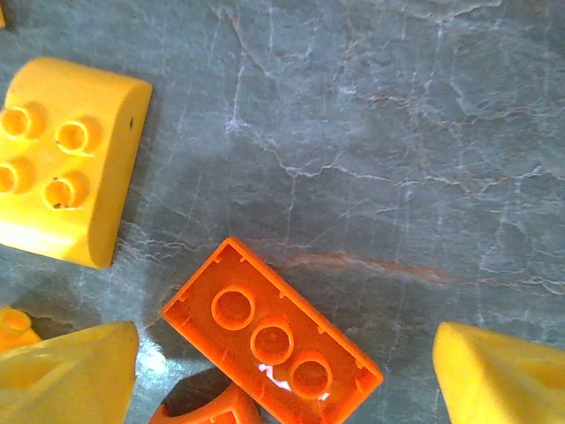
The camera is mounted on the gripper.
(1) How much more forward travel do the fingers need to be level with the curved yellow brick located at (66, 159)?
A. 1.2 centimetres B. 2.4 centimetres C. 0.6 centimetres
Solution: B.
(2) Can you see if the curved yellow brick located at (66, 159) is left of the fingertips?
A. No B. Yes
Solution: B.
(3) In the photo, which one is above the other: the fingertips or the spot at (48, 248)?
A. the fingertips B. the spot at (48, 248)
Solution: B.
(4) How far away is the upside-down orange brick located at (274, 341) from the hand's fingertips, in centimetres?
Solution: 1.6 centimetres
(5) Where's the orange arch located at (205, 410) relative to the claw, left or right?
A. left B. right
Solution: A.
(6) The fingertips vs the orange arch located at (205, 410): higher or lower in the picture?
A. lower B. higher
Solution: B.
